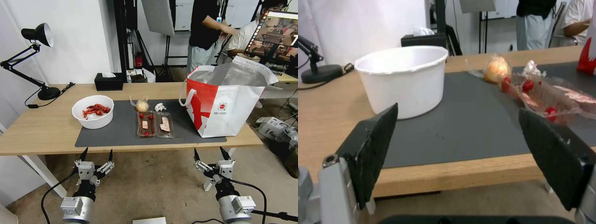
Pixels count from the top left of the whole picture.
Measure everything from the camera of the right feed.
In the depth comparison of the bowl @ (402, 79) and the surface at (391, 124), the closer one is the surface at (391, 124).
The surface at (300, 42) is at a depth of 23.9 inches.
In the real scene, the surface at (499, 124) and the bowl @ (402, 79) are separated by 8.2 inches, point to point.
